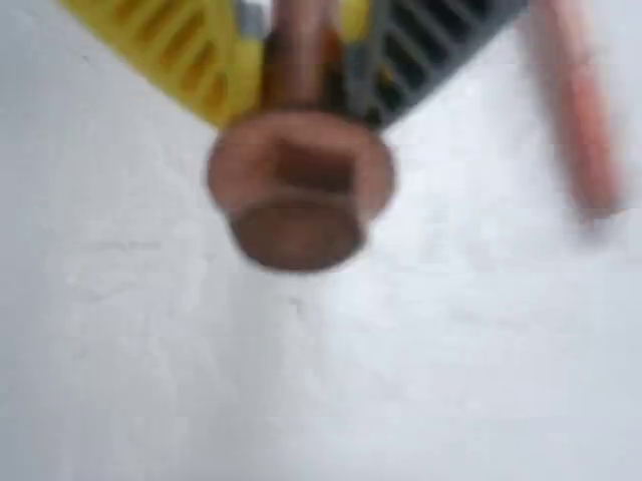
What depth would a depth sensor at the camera report for the point at <640, 252>? Answer: 189 millimeters
Checking: how far is the point at <211, 220> from the point at <552, 77>? Answer: 148 millimeters
please estimate depth for the point at <59, 36> Answer: 185 millimeters
